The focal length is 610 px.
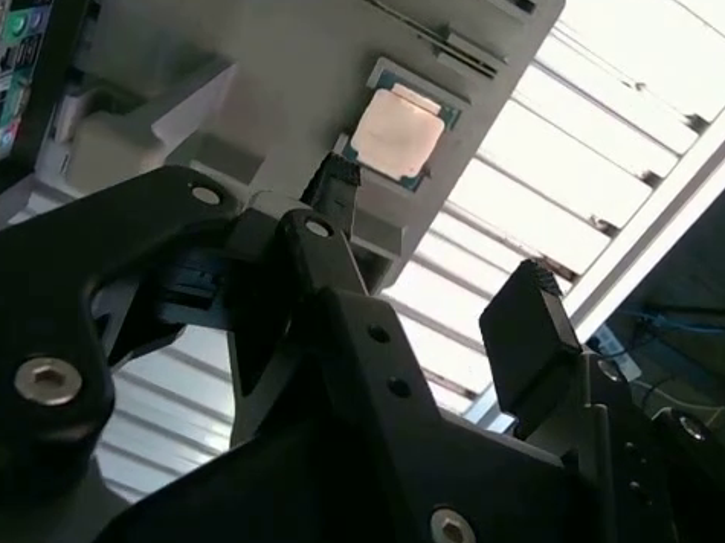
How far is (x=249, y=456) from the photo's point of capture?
7.2 centimetres

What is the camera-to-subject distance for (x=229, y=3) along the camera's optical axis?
32.1cm

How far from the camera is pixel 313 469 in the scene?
0.074 metres

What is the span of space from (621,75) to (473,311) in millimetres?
175

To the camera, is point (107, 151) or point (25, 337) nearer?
point (25, 337)

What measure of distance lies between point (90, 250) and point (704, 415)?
1663 mm

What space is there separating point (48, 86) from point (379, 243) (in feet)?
0.661

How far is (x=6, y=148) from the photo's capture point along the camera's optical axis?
35.0cm

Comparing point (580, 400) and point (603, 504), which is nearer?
point (603, 504)

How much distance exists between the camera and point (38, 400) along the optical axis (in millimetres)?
63

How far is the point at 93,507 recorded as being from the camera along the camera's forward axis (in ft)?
0.211

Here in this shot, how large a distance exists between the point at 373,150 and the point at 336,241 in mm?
235

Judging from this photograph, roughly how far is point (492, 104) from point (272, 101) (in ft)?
0.407

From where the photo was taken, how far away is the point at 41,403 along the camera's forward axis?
0.063 meters

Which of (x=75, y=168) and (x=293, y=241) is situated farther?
(x=75, y=168)

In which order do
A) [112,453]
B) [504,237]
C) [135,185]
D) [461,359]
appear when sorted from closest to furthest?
[135,185] < [504,237] < [461,359] < [112,453]

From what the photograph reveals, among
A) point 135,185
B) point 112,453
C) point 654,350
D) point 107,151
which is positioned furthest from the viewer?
point 654,350

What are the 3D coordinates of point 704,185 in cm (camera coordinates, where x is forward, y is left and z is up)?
(35.4, -20.8, 5.2)

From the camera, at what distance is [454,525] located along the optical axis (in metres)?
0.065

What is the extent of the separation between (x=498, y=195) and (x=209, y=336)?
22.5cm

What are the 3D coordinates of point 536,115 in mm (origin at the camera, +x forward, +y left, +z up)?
(344, -101, 90)

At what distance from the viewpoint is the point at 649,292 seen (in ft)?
4.268

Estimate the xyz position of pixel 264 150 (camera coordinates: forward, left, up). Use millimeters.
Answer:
(358, 57, 71)
